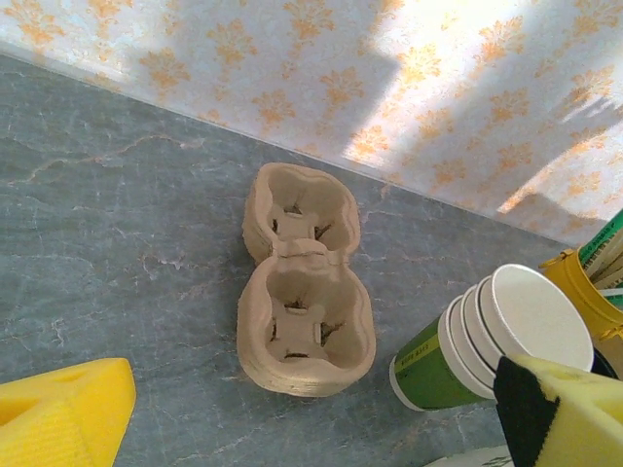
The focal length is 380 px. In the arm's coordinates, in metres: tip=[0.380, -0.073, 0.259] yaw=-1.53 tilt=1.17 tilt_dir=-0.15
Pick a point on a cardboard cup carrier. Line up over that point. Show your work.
Cardboard cup carrier: pixel (302, 282)
Where the gripper would land: below the picture
Gap right in the picture ≈ 0.070 m
Gap up in the picture ≈ 0.144 m
Picture right, in the arm's axes = (cos(yaw), sin(yaw)) = (cos(-1.53), sin(-1.53)) = (0.041, -0.999)
Picture up, in the arm's axes = (-sin(yaw), cos(yaw)) = (0.999, 0.041)
Move = gap right · picture right + gap up · picture up = 0.070 · (0.041, -0.999) + 0.144 · (0.999, 0.041) = (0.147, -0.064) m
Goal = tip + move = (0.380, -0.073) + (0.147, -0.064) = (0.527, -0.137) m
Length of the move = √(0.147² + (-0.064)²) = 0.160 m
Lined up to begin with (within 0.02 m)? 0.160 ≥ 0.02, so no
